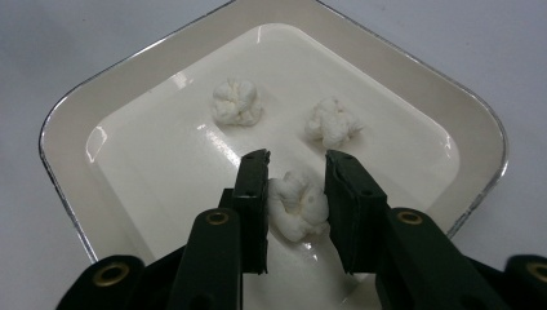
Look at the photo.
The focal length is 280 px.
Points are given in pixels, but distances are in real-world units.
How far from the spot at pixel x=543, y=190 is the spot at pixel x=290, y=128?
4.2 inches.
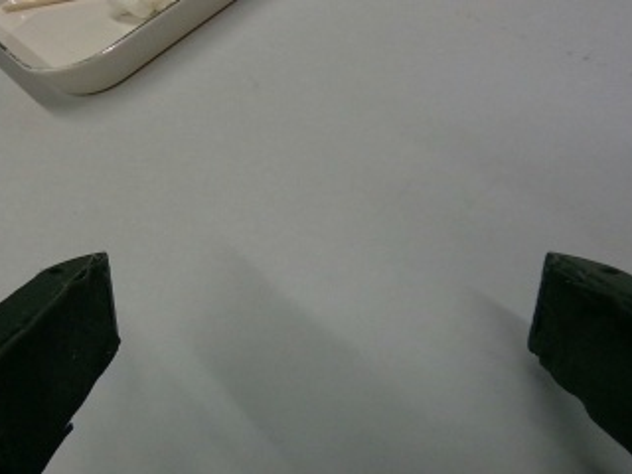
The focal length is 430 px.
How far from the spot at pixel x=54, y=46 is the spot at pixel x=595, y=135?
9.3 inches.
